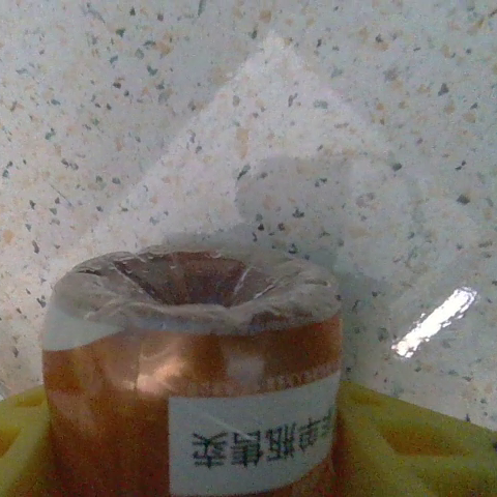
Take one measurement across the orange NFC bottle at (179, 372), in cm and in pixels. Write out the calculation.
Actual span ≈ 4.9 cm
Opposite edges: (44, 372), (339, 372)
Span in the image = 339 - 44 = 295 px
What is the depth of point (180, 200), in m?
0.111
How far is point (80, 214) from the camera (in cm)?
11.9
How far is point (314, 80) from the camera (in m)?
0.100
